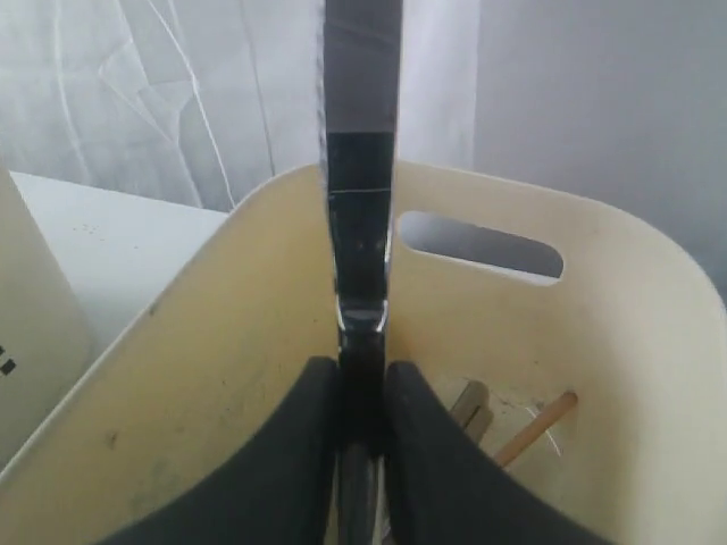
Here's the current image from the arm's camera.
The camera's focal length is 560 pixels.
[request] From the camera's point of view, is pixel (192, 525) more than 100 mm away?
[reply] no
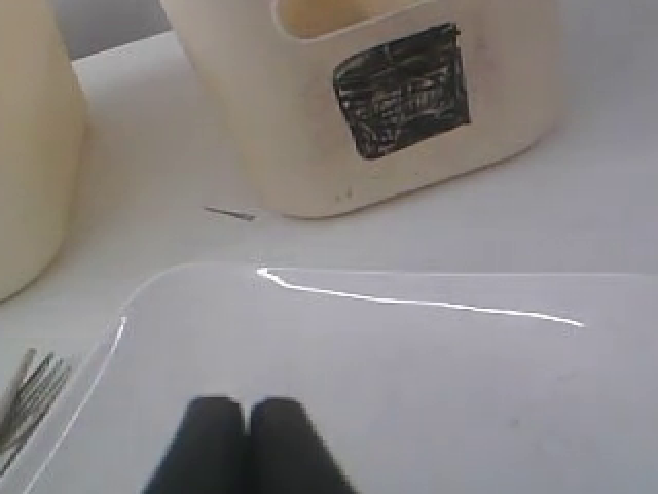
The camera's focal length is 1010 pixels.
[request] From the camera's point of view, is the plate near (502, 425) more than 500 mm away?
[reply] no
